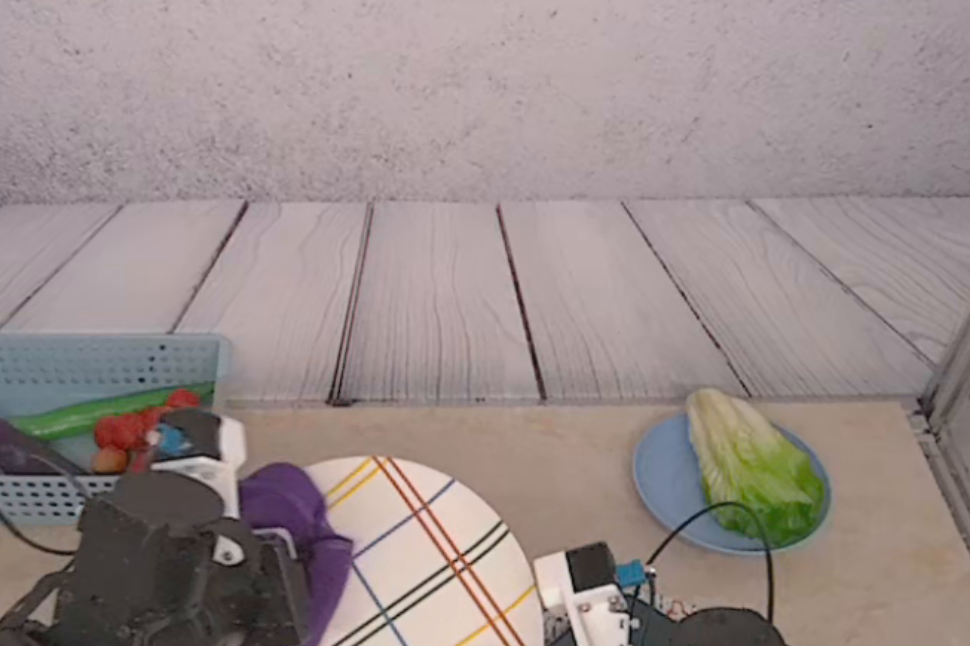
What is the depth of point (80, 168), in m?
1.056
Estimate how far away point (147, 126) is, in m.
1.025
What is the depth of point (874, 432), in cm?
122.4
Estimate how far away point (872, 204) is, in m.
1.087
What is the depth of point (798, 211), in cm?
108.8
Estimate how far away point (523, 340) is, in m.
1.204
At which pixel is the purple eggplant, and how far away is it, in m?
(8, 447), 1.173 m
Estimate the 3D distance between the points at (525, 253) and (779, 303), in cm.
27.9
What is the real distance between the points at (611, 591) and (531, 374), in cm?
60.9
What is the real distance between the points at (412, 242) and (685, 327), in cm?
31.8
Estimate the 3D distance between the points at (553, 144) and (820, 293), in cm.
34.6
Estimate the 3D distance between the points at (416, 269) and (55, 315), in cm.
38.2
